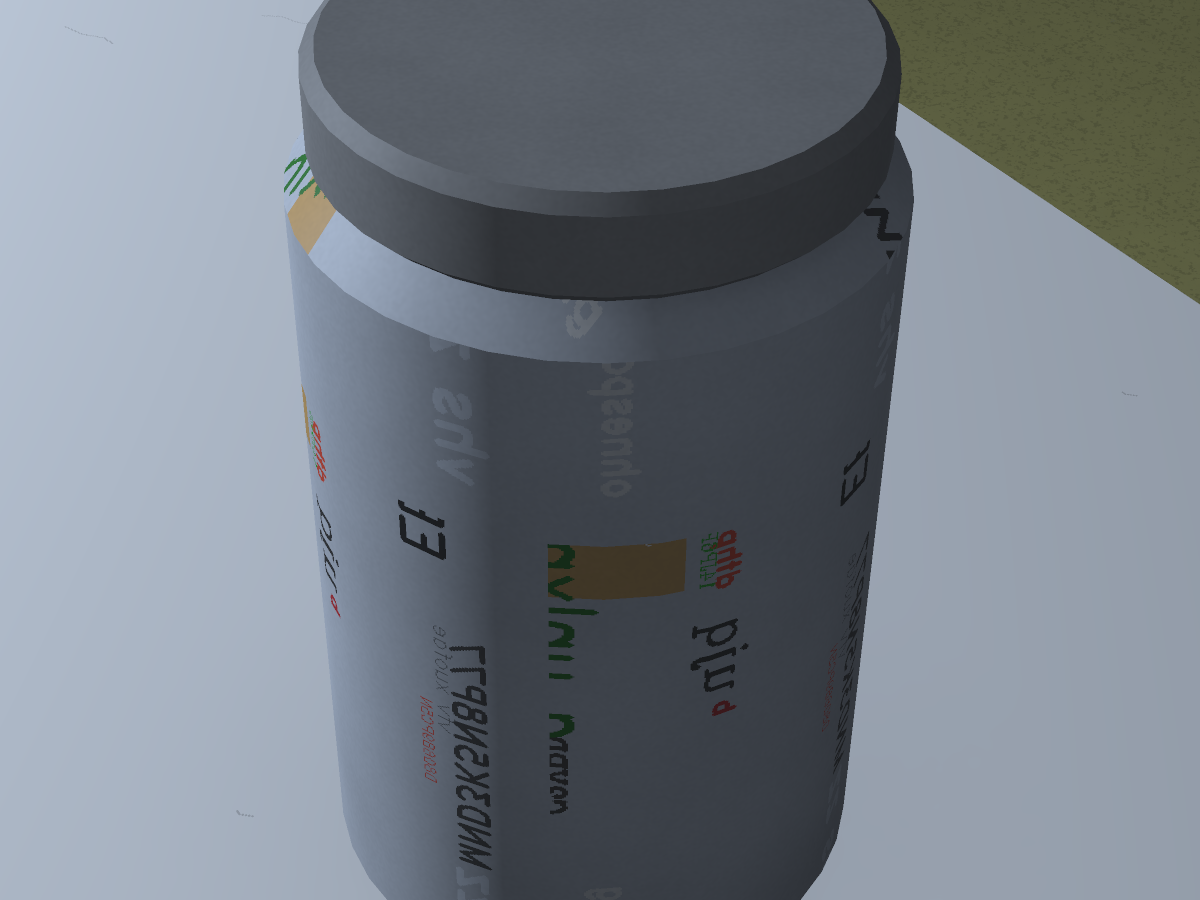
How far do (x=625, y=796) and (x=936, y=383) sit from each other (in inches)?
6.78

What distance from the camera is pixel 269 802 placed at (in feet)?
1.205

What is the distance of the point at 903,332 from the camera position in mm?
468

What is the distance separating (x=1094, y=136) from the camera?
78.03 inches

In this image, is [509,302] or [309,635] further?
[309,635]

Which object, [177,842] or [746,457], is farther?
[177,842]

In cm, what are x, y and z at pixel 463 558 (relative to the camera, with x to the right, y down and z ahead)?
(-1.7, 1.4, 28.3)

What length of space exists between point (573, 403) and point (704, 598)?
3.7cm

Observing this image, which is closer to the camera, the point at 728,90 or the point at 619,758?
the point at 728,90

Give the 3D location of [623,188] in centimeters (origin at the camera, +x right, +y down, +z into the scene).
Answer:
(0.3, -2.9, 25.1)

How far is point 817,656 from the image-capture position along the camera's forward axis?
309 millimetres

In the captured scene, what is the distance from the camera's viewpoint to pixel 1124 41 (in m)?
2.113

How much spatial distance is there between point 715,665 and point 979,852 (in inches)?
3.45

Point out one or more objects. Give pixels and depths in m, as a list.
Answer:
- jar (596, 430): 0.265 m

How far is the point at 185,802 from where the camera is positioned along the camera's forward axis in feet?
1.204

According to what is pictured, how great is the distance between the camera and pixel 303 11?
22.47 inches

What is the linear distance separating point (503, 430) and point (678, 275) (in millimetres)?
29

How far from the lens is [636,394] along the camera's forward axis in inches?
10.32
